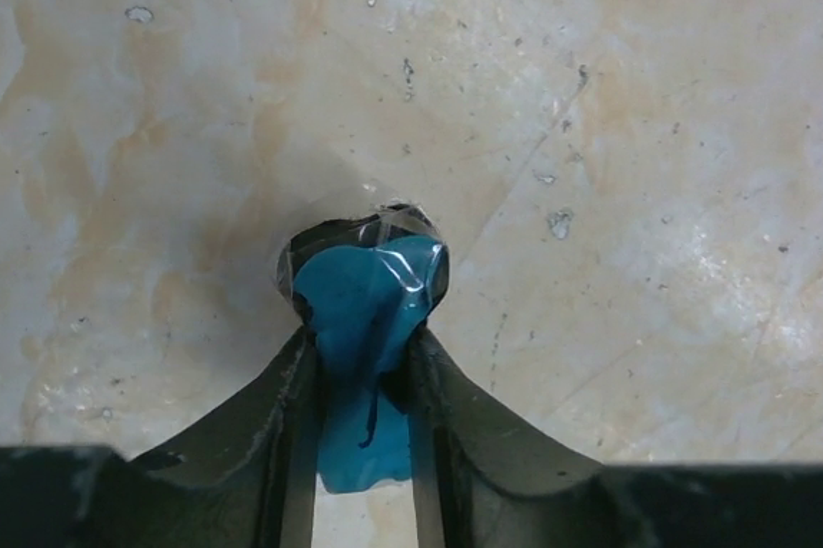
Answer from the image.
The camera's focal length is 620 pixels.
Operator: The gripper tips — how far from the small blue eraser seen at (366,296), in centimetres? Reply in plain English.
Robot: That's about 2.5 centimeters.
